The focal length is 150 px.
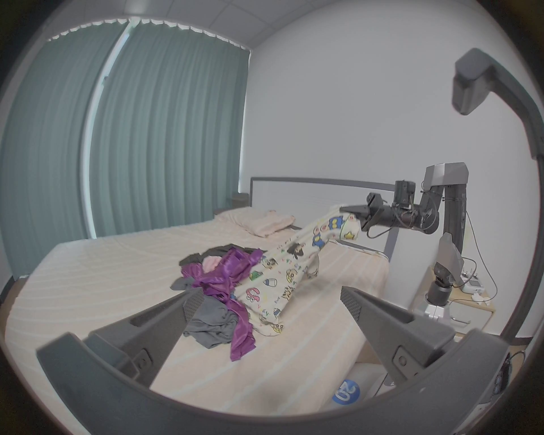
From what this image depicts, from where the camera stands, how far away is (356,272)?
643mm

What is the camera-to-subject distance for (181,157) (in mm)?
1366

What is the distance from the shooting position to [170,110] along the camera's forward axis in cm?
114.9

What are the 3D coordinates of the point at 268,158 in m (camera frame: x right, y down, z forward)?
(-0.023, -0.614, 1.472)

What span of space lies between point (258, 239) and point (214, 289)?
629mm

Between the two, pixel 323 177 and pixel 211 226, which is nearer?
pixel 323 177

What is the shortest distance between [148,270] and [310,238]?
0.72 metres

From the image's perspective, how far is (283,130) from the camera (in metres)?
1.28

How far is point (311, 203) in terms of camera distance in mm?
1149

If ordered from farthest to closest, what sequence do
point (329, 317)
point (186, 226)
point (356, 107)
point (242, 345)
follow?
point (186, 226) → point (356, 107) → point (329, 317) → point (242, 345)

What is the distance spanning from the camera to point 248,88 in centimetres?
159.3

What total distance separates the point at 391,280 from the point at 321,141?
43.74 inches

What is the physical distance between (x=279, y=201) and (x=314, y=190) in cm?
37.6

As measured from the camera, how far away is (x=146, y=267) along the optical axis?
1.820 feet

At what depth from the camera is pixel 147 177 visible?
1.18 meters

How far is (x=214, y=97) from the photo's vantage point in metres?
1.40

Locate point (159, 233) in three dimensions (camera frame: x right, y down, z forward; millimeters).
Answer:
(-875, 133, 986)

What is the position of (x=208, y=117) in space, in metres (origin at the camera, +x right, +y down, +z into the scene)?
(-0.737, -1.176, 1.445)

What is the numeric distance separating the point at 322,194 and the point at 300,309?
85.1 cm

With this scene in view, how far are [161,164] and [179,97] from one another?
0.78m

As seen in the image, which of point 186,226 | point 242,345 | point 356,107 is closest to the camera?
point 242,345

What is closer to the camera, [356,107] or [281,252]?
[281,252]

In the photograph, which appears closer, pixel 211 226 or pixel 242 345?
pixel 242 345
